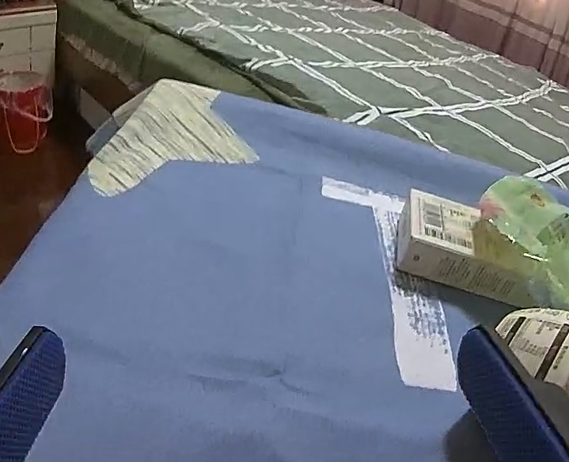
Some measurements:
distance to the surface at x=525, y=34 minus distance to the surface at x=35, y=361: 265.5 centimetres
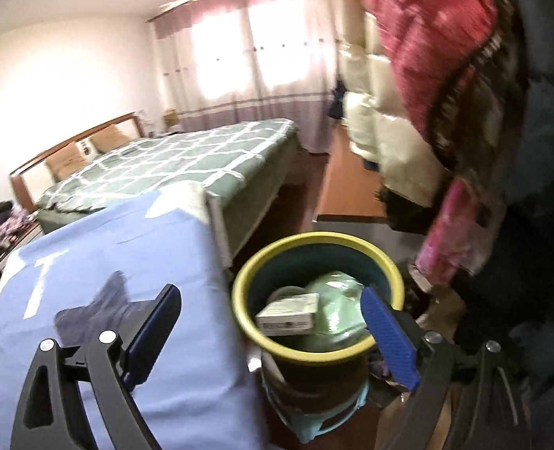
distance to the surface at x=141, y=112 minus distance to the surface at x=305, y=189: 40.1 centimetres
